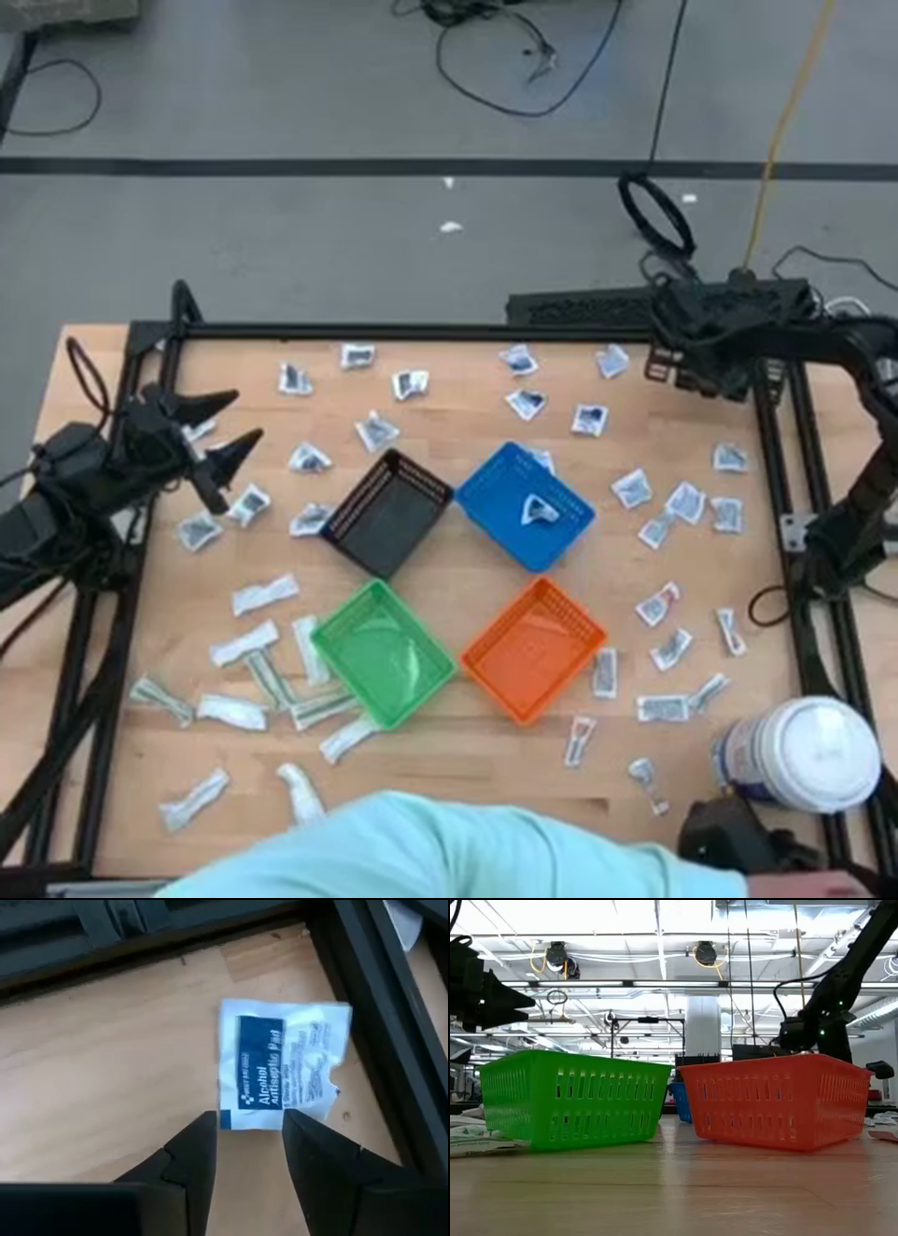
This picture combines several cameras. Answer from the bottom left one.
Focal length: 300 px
Q1. What move in the plane at right angles to the fingers makes the tool tip face the black frame rail at (386, 1040) head-on, in centimetres?
A1. right by 5.2 centimetres, up by 2.7 centimetres

Q2. how far ahead along the gripper direction is the black frame rail at (386, 1040)
In centimetres, please.
A2. approx. 1.3 centimetres

